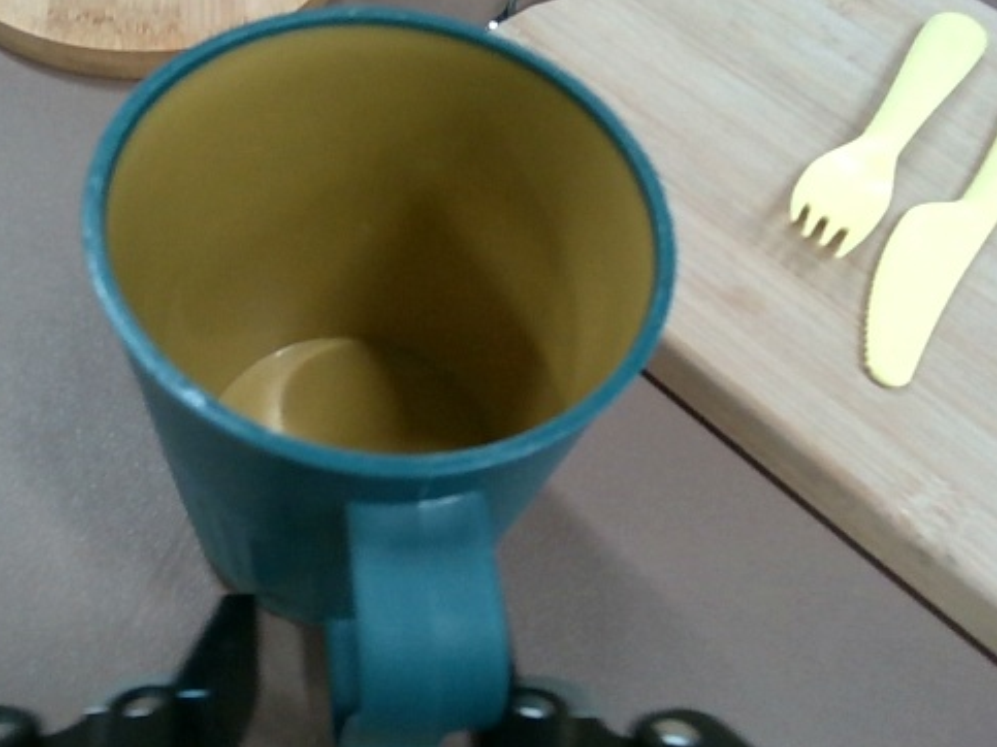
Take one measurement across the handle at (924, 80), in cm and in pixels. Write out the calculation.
True size ≈ 1.8 cm
Edges: (902, 63), (945, 96)
Apparent size = √((945 − 902)² + (96 − 63)²) = 54 px
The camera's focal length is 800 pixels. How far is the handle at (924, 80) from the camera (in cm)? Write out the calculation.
Distance = focal length × true size / apparent size = 800 × 1.8 / 54 = 26.7 cm
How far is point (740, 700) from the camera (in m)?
0.177
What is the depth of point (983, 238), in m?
0.236
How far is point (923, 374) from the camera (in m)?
0.212
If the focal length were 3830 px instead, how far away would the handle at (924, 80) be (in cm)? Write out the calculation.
Distance = focal length × true size / apparent size = 3830 × 1.8 / 54 = 127.7 cm
